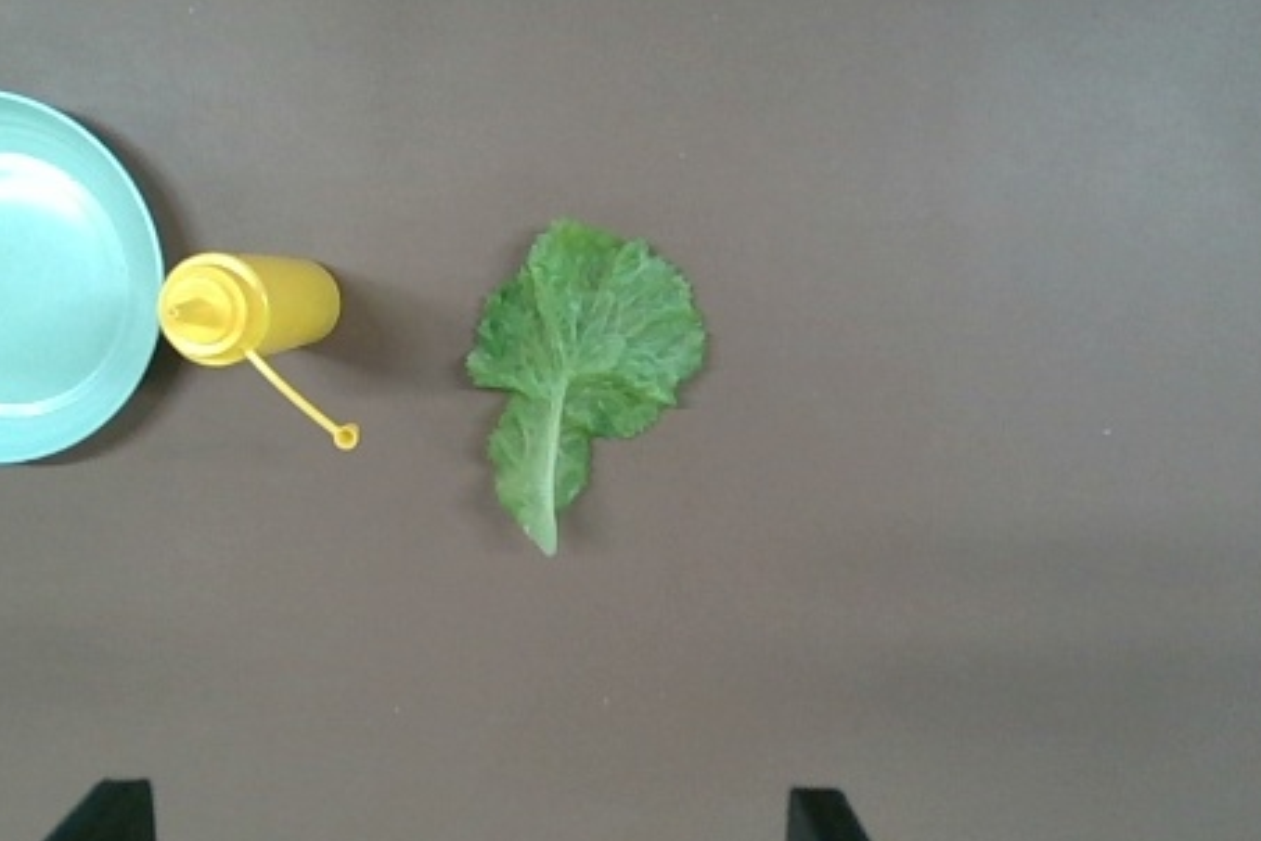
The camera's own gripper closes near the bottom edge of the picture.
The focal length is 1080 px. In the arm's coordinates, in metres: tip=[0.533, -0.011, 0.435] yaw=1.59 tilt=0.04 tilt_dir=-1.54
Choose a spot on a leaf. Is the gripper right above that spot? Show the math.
Leaf: pixel (591, 338)
Where the gripper would land: (558, 441)
Offset right in the image ~ 0.018 m
Offset up in the image ~ 0.054 m
Image right, in the arm's axes = (cos(yaw), sin(yaw)) = (cos(1.59), sin(1.59)) = (-0.019, 1.000)
Image up, in the arm's axes = (-sin(yaw), cos(yaw)) = (-1.000, -0.019)
Move = offset right * image right + offset up * image up = 0.018 * (-0.019, 1.000) + 0.054 * (-1.000, -0.019) = (-0.054, 0.017) m
Goal = tip + move = (0.533, -0.011) + (-0.054, 0.017) = (0.479, 0.006) m
Length of the move = sqrt((-0.054)**2 + 0.017**2) = 0.057 m
Lined up (within 0.02 m)? 0.057 >= 0.02, so no
